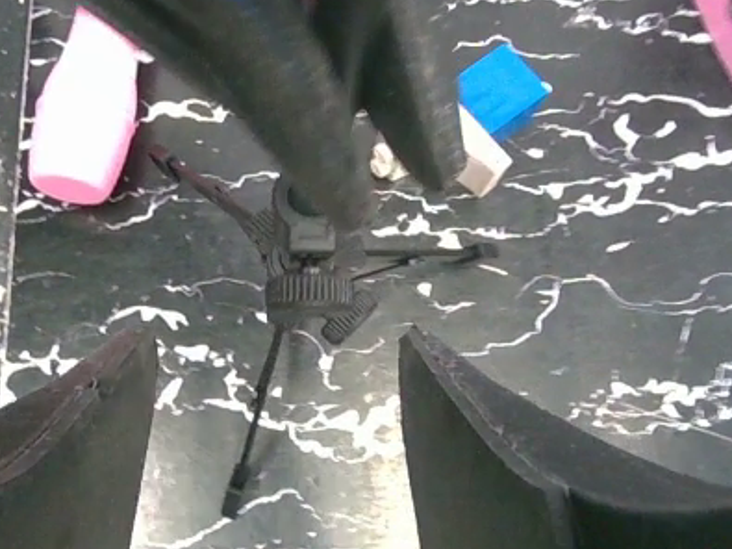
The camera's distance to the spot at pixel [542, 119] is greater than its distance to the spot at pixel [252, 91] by 28 centimeters.
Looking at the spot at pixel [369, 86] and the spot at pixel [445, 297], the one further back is the spot at pixel [445, 297].
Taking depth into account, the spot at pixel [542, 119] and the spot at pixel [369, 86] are 28 centimeters apart.
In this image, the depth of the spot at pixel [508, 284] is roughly 35 centimeters.
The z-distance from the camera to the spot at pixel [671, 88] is 39 centimeters.
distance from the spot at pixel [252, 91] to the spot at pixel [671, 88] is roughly 34 centimeters
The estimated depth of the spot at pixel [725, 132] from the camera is 38 centimeters.
